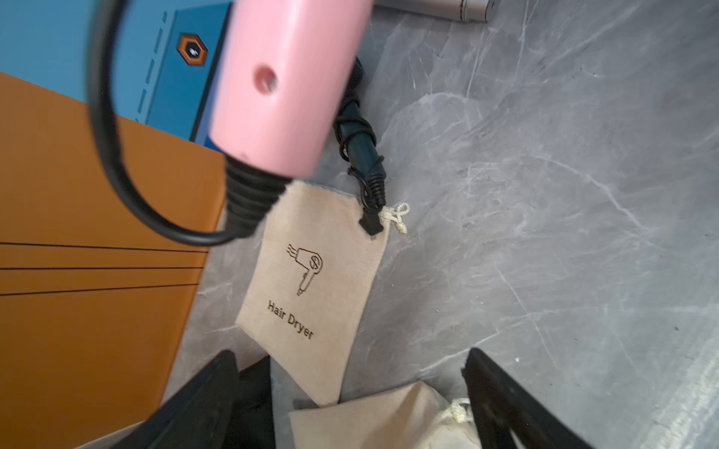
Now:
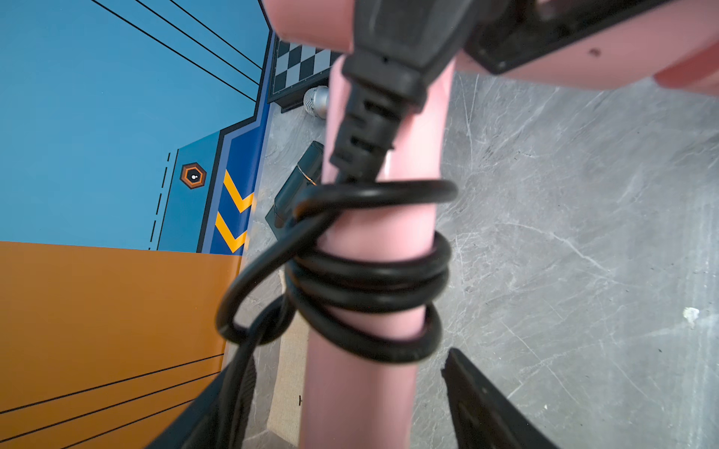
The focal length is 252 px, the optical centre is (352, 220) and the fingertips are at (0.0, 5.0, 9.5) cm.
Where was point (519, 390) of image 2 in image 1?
[492, 338]
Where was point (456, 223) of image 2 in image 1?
[474, 150]
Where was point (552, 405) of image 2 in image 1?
[524, 359]
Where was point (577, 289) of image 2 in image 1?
[598, 245]
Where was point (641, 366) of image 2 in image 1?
[645, 340]
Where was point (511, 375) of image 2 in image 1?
[489, 322]
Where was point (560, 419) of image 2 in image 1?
[528, 374]
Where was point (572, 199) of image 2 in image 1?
[631, 137]
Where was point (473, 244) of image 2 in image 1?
[487, 177]
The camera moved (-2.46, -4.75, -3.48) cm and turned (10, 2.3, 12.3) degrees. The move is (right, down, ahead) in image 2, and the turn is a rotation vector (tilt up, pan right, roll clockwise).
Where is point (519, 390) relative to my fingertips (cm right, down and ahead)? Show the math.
Same point in image 1: (492, 338)
Lens distortion: small, but non-square pixels can throw off triangulation
Depth by eye ≈ 24.3 cm
Right of the camera ≈ 16.2 cm
Down from the camera ≈ 15.4 cm
Offset = (right, down, depth) - fingertips = (16.2, 15.4, 24.3) - (0.0, 5.0, 9.5) = (16.2, 10.4, 14.8) cm
Between the fingers? no
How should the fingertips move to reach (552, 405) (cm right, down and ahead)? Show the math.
Same point in image 1: (524, 359)
Lens distortion: small, but non-square pixels can throw off triangulation
Depth by eye ≈ 22.8 cm
Right of the camera ≈ 18.2 cm
Down from the camera ≈ 15.7 cm
Offset = (right, down, depth) - fingertips = (18.2, 15.7, 22.8) - (0.0, 5.0, 9.5) = (18.2, 10.7, 13.3) cm
Between the fingers? no
